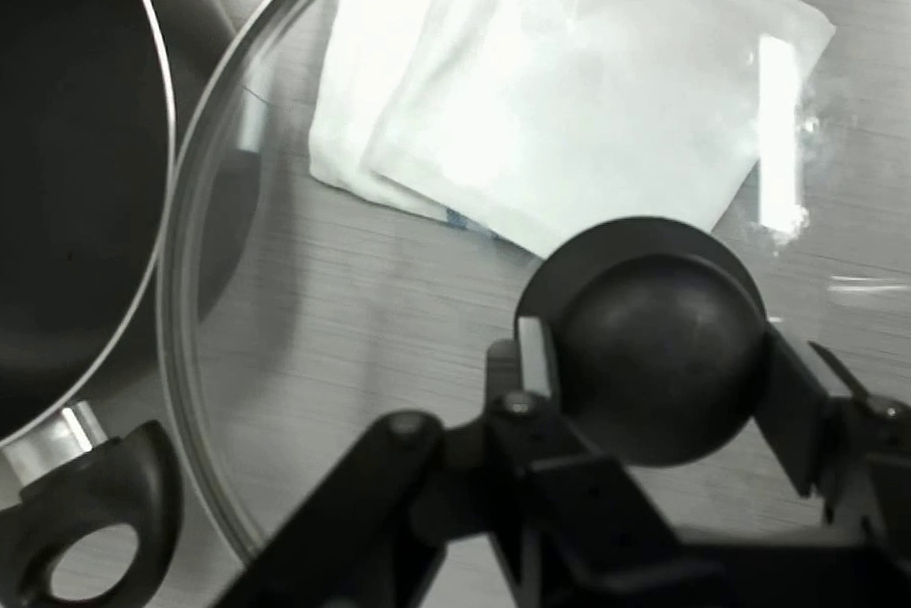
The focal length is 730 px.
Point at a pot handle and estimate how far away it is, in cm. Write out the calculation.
Location: (99, 484)
Opposite edges: (16, 505), (175, 548)
Span in pixels = sqrt((175 - 16)^2 + (548 - 505)^2) = 165 px
Physical span: about 5.7 cm
Depth = focal length * physical span / span in pixels = 730 * 5.7 / 165 = 25.2 cm
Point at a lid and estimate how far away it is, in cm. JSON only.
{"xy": [765, 81], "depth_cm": 30.5}
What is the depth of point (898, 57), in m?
0.308
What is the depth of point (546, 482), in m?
0.099
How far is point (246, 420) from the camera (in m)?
0.350
